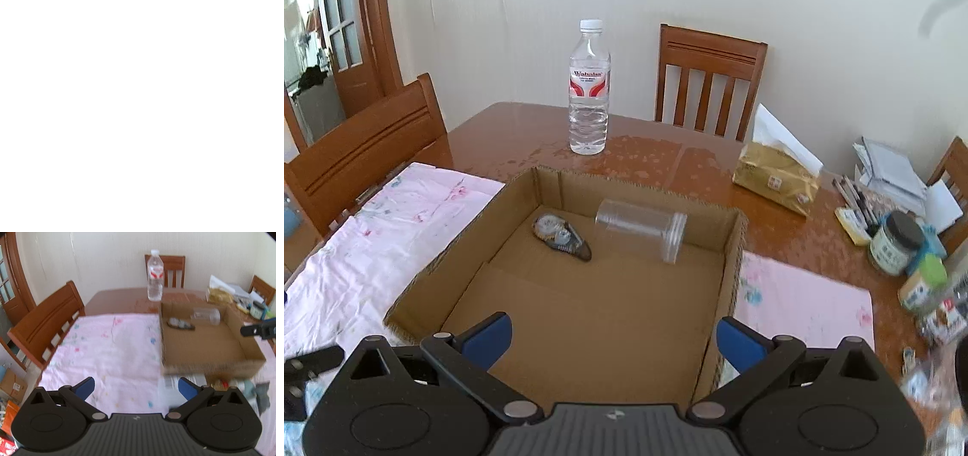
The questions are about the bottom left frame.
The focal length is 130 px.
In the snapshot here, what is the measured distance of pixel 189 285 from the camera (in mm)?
1162

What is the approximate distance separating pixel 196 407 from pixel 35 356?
467 millimetres

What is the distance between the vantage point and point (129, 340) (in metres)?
0.354

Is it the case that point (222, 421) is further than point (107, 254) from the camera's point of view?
No

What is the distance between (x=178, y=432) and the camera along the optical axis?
4.6 cm

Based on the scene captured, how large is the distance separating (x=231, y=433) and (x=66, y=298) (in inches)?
24.87

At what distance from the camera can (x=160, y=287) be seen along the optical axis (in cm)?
48.6

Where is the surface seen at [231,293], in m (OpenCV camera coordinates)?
(0.418, -0.241, 0.411)

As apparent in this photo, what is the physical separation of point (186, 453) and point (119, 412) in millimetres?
211

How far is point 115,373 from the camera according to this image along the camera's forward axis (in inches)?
11.10

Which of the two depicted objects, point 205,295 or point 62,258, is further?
point 62,258

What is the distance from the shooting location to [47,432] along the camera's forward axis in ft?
0.126

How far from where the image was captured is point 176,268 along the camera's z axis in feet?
3.291

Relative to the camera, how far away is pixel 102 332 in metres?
0.391

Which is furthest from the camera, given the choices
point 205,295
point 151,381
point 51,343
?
point 205,295

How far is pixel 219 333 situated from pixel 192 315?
103 millimetres

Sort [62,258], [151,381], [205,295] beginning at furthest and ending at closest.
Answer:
[62,258] → [205,295] → [151,381]

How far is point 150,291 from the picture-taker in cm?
50.1

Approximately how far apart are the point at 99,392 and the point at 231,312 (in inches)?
17.51

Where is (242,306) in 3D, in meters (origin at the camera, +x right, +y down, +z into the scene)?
(0.536, -0.211, 0.463)

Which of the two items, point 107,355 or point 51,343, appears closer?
point 107,355

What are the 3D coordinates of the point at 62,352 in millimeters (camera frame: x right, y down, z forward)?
(-223, 12, 342)

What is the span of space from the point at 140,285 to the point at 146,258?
321mm
